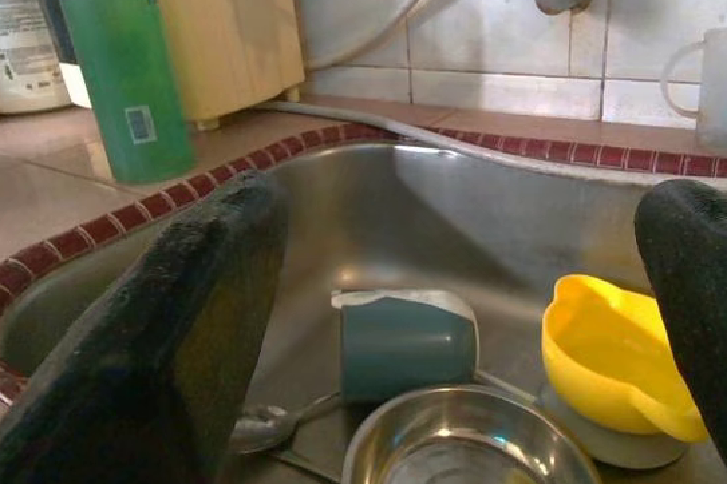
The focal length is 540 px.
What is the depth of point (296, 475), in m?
0.355
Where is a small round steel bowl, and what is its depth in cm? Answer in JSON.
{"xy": [463, 448], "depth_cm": 34.4}
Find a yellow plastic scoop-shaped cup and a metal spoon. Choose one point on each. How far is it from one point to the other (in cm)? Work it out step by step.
Yellow plastic scoop-shaped cup: pixel (617, 356), depth ≈ 38.4 cm
Metal spoon: pixel (276, 425), depth ≈ 38.4 cm
Gap across the image ≈ 25.0 cm
Depth gap = 38.4 - 38.4 = 0.0 cm
Straight-line distance = sqrt(gap across the image^2 + depth gap^2) = sqrt(25.0^2 + 0.0^2) = 25.0 cm
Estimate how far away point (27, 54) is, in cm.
62.2
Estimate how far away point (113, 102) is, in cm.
37.8
